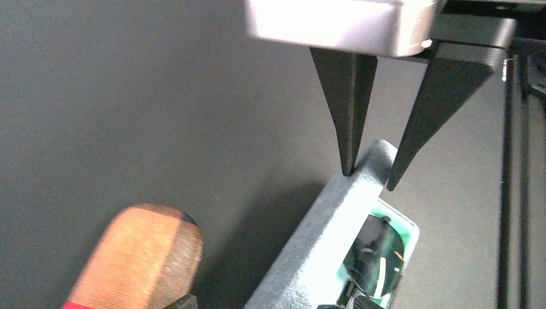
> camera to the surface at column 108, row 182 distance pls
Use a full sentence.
In this image, the depth of the surface at column 108, row 182 is roughly 216 mm.
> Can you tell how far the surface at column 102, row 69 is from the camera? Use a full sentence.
Relative to the camera, the surface at column 102, row 69 sits at a depth of 259 mm.
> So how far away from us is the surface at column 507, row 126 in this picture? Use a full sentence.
The depth of the surface at column 507, row 126 is 321 mm.
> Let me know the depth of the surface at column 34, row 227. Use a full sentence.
Measured from the camera, the surface at column 34, row 227 is 194 mm away.
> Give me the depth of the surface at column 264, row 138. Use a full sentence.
The photo places the surface at column 264, row 138 at a depth of 258 mm.
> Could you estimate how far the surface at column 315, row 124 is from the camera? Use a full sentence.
Measured from the camera, the surface at column 315, row 124 is 274 mm away.
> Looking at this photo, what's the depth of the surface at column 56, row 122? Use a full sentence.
Along the camera's viewing axis, the surface at column 56, row 122 is 229 mm out.
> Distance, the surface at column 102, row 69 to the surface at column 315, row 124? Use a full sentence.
A string stretched from the surface at column 102, row 69 to the surface at column 315, row 124 would measure 208 mm.
